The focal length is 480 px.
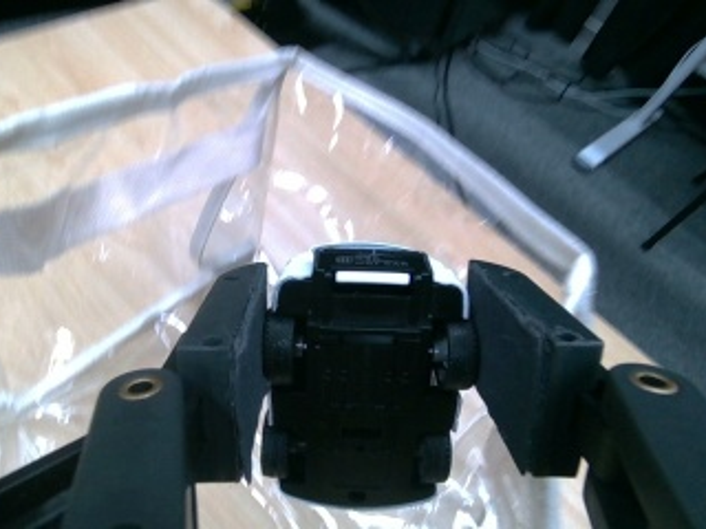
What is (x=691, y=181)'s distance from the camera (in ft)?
5.468

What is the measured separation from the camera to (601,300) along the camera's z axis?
1.302 m

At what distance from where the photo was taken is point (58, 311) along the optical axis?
0.301 meters

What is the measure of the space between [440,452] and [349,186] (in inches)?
12.84

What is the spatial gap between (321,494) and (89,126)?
13.4 centimetres

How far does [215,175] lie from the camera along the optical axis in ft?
0.811

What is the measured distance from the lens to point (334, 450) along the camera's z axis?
0.324ft

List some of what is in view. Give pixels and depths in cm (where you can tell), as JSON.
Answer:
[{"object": "small toy car", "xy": [360, 373], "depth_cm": 9.4}, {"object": "clear plastic bag", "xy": [113, 208]}]

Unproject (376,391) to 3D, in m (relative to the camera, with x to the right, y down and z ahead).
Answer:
(0.004, 0.025, 0.095)

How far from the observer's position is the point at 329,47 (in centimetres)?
165.4

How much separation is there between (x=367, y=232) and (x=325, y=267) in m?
0.290

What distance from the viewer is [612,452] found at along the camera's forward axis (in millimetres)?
65

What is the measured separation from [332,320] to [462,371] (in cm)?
2.7

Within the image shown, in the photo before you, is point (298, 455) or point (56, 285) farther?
point (56, 285)

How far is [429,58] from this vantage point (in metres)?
1.712

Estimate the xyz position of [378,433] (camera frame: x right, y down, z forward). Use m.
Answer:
(0.005, 0.034, 0.098)

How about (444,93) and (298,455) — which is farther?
(444,93)

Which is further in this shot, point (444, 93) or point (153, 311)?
point (444, 93)
